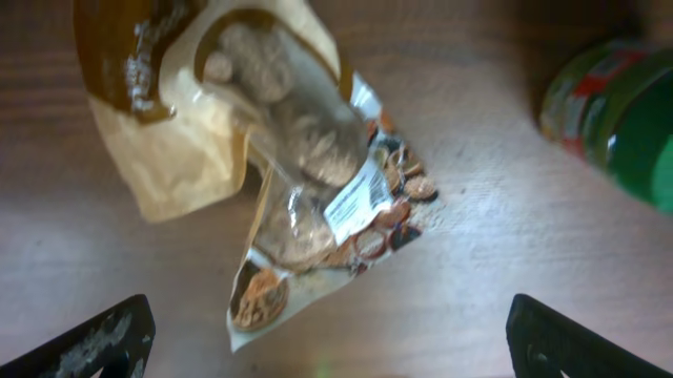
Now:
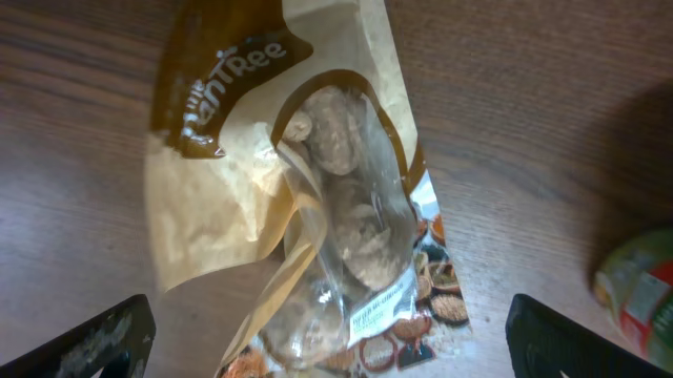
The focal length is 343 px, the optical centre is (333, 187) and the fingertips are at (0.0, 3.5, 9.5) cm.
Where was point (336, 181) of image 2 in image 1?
[277, 106]
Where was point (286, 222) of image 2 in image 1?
[244, 153]
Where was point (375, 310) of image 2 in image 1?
[346, 202]
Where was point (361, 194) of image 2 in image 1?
[298, 109]
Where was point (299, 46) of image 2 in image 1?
[198, 0]
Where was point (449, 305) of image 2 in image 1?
[417, 185]
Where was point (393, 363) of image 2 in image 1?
[386, 248]
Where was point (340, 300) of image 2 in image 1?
[308, 201]
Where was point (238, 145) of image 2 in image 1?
[176, 98]
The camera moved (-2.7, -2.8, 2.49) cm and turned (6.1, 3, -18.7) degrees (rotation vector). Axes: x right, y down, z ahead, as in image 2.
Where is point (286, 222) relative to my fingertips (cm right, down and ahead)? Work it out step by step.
Same point in image 1: (244, 153)
Lens distortion: small
With the camera's turn undone = (244, 153) rotated by (-6.1, -3, 18.7) degrees = (236, 159)
Shift in y = 159 - 222 = -63 px
Pixels from centre = 159 - 187 = -28 px
Depth = (focal length · move down - pixels from centre · move ahead) / shift = (343 · (-2.8) - (-28) · 2.49) / (-63) = (-960.4 - (-69.72)) / (-63) = -890.68 / (-63) = 14.1 cm
Right of the camera = (x - centre x) · depth / focal length = (286 - 333) · 14.1 / 343 = -1.9 cm
Down from the camera = (y - centre y) · depth / focal length = (222 - 187) · 14.1 / 343 = 1.4 cm
From the fingertips = (right, down, depth) - fingertips = (-1.9, 1.4, 14.1) - (0.0, 3.5, 9.5) = (-1.9, -2.1, 4.6) cm
Would the fingertips close on that exact spot? no
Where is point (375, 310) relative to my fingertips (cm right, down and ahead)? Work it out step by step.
Same point in image 1: (346, 202)
Lens distortion: small
With the camera's turn undone = (346, 202) rotated by (-6.1, -3, 18.7) degrees = (317, 239)
Shift in y = 239 - 310 = -71 px
Pixels from centre = 239 - 187 = 52 px
Depth = (focal length · move down - pixels from centre · move ahead) / shift = (343 · (-2.8) - 52 · 2.49) / (-71) = (-960.4 - 129.48) / (-71) = -1089.88 / (-71) = 15.4 cm
Right of the camera = (x - centre x) · depth / focal length = (375 - 333) · 15.4 / 343 = 1.9 cm
Down from the camera = (y - centre y) · depth / focal length = (310 - 187) · 15.4 / 343 = 5.5 cm
From the fingertips = (right, down, depth) - fingertips = (1.9, 5.5, 15.4) - (0.0, 3.5, 9.5) = (1.9, 2.0, 5.9) cm
Would the fingertips close on that exact spot? no
